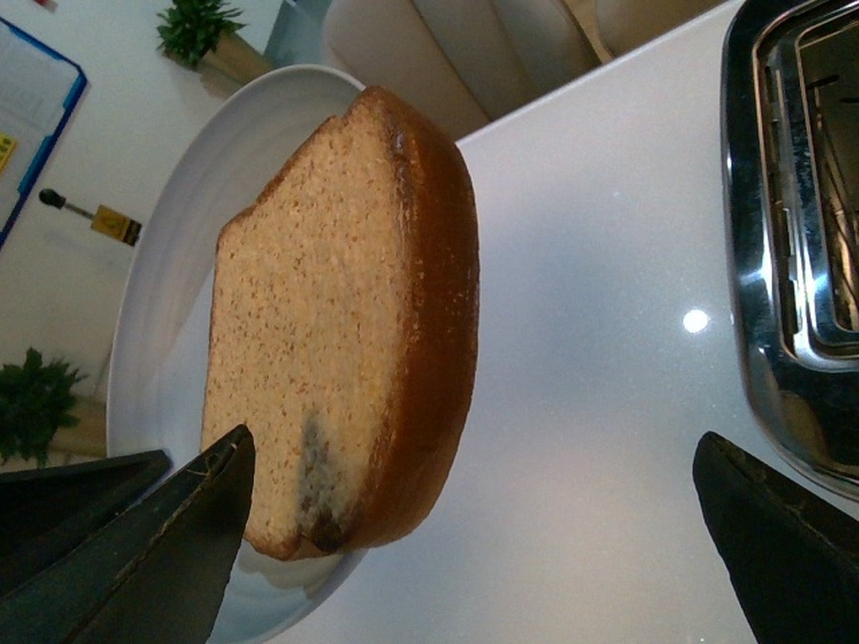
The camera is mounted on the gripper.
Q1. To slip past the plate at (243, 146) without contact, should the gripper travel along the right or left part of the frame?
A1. Right.

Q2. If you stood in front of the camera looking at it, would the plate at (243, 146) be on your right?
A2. Yes.

